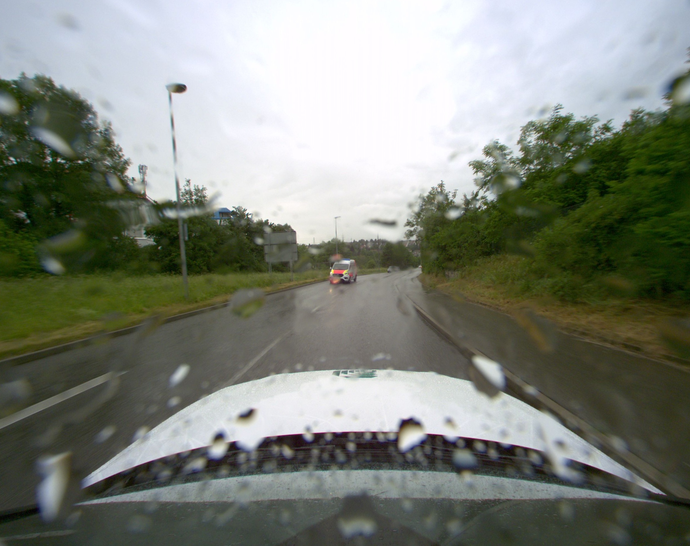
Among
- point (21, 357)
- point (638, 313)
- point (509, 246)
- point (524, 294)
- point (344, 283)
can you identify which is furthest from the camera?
point (344, 283)

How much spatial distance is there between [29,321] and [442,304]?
36.5 feet

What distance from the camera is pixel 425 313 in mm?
8389

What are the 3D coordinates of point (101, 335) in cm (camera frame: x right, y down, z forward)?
(-512, 128, 583)

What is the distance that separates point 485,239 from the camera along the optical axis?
47.4ft

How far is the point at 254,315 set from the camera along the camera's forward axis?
8.84m

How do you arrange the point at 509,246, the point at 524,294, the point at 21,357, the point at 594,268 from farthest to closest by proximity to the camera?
1. the point at 509,246
2. the point at 524,294
3. the point at 594,268
4. the point at 21,357

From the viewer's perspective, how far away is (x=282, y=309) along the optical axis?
1012 centimetres

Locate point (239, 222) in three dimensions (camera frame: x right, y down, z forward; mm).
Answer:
(-16218, -7635, 41668)

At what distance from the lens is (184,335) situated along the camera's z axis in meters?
6.31

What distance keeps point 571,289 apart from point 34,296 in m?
14.5

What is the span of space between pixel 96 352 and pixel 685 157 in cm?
1073

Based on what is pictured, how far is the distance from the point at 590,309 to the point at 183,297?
12287 millimetres

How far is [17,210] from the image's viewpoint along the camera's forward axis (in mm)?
17264

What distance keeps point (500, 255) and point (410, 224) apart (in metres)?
24.4

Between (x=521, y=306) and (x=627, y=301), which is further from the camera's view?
(x=521, y=306)

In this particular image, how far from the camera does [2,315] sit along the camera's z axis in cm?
628

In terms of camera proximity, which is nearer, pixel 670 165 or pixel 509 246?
pixel 670 165

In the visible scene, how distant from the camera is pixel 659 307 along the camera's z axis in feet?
15.6

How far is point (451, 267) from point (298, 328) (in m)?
13.7

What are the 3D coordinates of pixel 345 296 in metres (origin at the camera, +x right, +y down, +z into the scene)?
(0.04, 1.25, 14.53)

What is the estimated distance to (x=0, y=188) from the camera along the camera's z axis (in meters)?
16.9

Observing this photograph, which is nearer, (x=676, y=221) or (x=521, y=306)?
(x=676, y=221)
